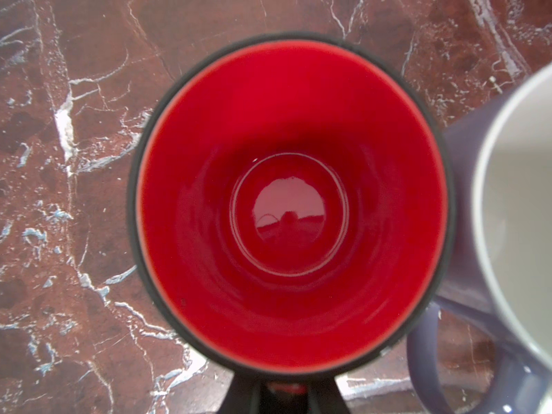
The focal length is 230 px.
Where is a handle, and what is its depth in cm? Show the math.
Pixel: (251, 397)
Edge pixels: (226, 393), (339, 393)
Size in the image = 339 - 226 = 113 px
Actual size ~ 3.1 cm
Distance = focal length * actual size / size in the image = 230 * 3.1 / 113 = 6.3 cm
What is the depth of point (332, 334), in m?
0.07
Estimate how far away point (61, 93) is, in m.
0.16
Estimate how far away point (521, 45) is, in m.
0.15
